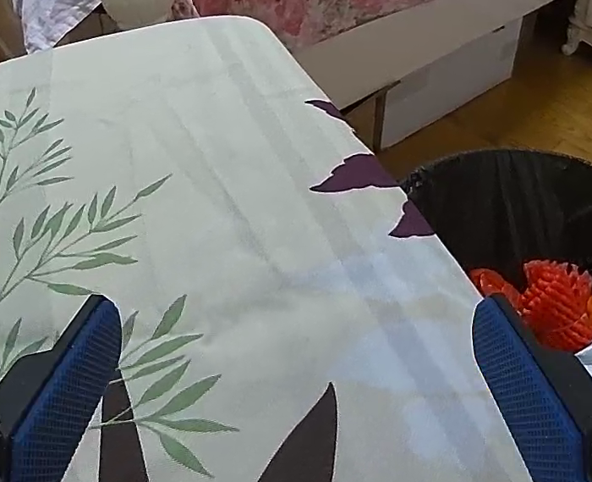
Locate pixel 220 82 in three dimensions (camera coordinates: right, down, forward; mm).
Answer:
(-49, -100, 320)

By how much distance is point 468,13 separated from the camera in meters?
1.112

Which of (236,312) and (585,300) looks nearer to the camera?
(236,312)

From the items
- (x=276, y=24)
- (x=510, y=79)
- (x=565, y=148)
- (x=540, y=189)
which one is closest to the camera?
(x=540, y=189)

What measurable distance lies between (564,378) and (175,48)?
0.342 m

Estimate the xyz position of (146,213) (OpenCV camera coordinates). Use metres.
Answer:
(-0.069, -0.012, 0.237)

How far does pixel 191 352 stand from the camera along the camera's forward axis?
7.40 inches

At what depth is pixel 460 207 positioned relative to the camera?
378 millimetres

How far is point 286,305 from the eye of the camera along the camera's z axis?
20.5 cm

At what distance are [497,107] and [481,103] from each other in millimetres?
51

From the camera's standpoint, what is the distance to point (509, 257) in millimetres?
383

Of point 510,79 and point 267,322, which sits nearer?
point 267,322

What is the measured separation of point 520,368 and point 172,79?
0.291 metres

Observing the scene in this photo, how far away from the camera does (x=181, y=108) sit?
0.976 ft

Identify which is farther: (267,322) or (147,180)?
(147,180)

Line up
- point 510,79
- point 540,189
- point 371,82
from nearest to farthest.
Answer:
1. point 540,189
2. point 371,82
3. point 510,79

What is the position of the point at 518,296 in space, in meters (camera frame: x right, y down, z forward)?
(0.159, 0.044, 0.353)

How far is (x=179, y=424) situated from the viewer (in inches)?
6.63

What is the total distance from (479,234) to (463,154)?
6.2cm

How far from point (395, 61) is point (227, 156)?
33.54 inches

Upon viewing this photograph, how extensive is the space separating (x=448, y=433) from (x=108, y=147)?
0.719 ft

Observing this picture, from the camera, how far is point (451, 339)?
0.196 m

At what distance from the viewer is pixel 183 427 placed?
0.167m
